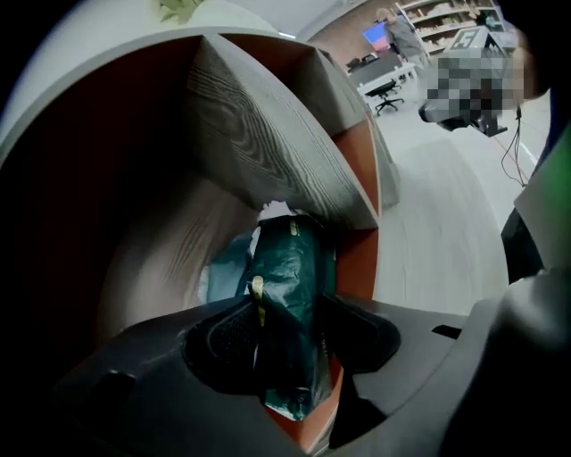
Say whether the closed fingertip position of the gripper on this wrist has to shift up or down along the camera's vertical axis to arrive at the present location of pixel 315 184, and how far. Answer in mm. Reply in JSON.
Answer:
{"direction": "up", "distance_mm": 88}

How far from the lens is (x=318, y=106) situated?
0.869ft

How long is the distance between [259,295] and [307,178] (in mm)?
90

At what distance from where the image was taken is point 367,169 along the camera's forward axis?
0.587ft

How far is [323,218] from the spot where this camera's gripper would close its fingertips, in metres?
0.077

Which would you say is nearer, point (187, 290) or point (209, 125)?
point (209, 125)

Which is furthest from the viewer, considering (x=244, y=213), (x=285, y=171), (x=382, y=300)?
(x=382, y=300)

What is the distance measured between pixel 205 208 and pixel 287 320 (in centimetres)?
13.9

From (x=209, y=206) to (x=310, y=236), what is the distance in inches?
4.67

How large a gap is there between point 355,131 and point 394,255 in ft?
1.240

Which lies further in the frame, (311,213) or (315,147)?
(311,213)

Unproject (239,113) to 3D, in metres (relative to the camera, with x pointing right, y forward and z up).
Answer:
(-0.030, 0.067, 0.071)

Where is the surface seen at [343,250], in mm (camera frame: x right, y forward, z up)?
(62, 142, -26)

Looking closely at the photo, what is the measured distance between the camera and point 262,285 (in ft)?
0.250

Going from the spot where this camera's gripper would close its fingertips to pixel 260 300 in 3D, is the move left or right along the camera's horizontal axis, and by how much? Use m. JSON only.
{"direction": "left", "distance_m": 0.024}

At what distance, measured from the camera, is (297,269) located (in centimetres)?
8.6

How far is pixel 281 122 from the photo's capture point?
0.223ft

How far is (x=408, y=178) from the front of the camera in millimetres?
429

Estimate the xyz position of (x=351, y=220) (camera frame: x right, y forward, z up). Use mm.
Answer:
(65, 129, 8)

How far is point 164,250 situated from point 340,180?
0.573ft

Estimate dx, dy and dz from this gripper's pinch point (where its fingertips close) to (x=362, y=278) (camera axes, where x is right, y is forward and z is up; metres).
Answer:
(0.063, 0.004, 0.006)

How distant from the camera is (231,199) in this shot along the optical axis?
159 millimetres

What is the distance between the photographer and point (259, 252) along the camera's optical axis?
0.095 m

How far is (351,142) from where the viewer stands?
0.805 ft

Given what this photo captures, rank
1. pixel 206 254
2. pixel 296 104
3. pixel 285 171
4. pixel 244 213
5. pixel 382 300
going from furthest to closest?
pixel 382 300 > pixel 244 213 > pixel 206 254 > pixel 285 171 > pixel 296 104

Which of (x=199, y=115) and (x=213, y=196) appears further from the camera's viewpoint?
(x=213, y=196)

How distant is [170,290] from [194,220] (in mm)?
79
